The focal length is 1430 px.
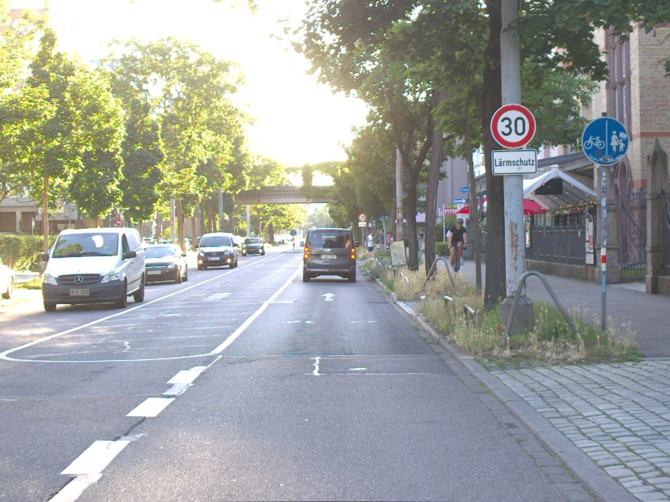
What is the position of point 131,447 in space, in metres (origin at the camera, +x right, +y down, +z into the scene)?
(-1.46, 1.40, 10.30)

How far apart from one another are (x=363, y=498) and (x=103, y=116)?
4118 cm

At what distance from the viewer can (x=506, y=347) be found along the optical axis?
58.1ft

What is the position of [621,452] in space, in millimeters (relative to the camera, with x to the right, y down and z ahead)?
(1950, 1367, 9797)

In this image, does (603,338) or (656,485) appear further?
(603,338)

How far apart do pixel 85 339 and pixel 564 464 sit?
13.5 m

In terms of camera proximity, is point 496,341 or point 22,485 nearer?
point 22,485

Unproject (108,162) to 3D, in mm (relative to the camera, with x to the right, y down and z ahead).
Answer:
(-9121, -3539, 57643)

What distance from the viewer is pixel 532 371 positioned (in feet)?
50.9

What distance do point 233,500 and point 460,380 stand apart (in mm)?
6964

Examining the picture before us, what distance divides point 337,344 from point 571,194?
137 feet

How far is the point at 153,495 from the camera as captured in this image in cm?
837

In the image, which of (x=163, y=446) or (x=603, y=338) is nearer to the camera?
(x=163, y=446)

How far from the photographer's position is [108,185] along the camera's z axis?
57.2 m

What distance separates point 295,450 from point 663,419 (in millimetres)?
2923

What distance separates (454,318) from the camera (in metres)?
22.4

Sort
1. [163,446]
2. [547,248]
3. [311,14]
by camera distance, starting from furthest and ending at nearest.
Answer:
[547,248] → [311,14] → [163,446]

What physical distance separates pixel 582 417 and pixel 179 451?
348 cm

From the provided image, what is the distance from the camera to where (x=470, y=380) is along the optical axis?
15026 millimetres

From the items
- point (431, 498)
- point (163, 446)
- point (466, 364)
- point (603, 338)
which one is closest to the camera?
point (431, 498)

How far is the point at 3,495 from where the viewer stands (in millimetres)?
8361

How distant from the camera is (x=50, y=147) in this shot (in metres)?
47.0

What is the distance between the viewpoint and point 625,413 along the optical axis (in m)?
11.6
